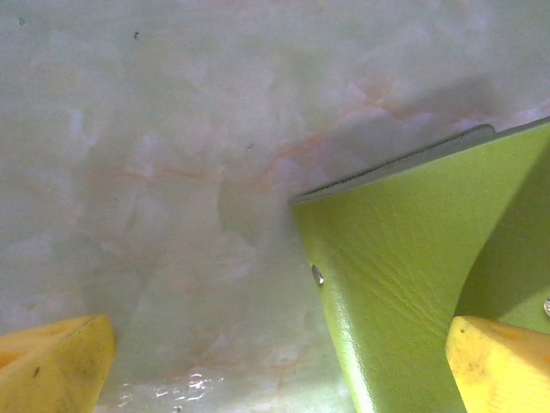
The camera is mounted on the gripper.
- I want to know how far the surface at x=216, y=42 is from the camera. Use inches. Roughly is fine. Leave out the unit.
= 4
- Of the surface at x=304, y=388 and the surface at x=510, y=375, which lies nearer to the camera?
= surface at x=510, y=375
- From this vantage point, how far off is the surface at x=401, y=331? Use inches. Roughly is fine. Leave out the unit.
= 4
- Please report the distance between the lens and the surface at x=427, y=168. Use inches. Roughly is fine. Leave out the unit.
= 3
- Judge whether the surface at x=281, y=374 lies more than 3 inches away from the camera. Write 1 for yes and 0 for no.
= 1
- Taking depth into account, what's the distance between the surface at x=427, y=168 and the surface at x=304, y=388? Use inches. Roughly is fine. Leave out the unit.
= 3
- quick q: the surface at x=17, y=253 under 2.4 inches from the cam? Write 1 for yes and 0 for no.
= 0
